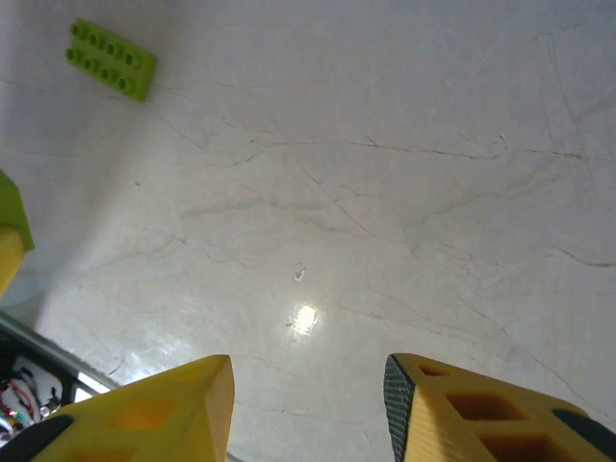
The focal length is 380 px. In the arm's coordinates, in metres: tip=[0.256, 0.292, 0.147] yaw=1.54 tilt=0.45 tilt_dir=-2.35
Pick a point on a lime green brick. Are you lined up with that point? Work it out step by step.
Lime green brick: pixel (97, 52)
Going straight down, the gripper lands at: (385, 257)
Error right in the picture ≈ -0.189 m
Error up in the picture ≈ 0.130 m
Picture right, in the arm's axes = (cos(yaw), sin(yaw)) = (cos(1.54), sin(1.54)) = (0.031, 1.000)
Picture up, in the arm's axes = (-sin(yaw), cos(yaw)) = (-1.000, 0.031)
Move = error right · picture right + error up · picture up = -0.189 · (0.031, 1.000) + 0.130 · (-1.000, 0.031) = (-0.136, -0.185) m
Goal = tip + move = (0.256, 0.292) + (-0.136, -0.185) = (0.120, 0.107) m
Length of the move = √((-0.136)² + (-0.185)²) = 0.230 m
Lined up (within 0.02 m)? 0.230 ≥ 0.02, so no
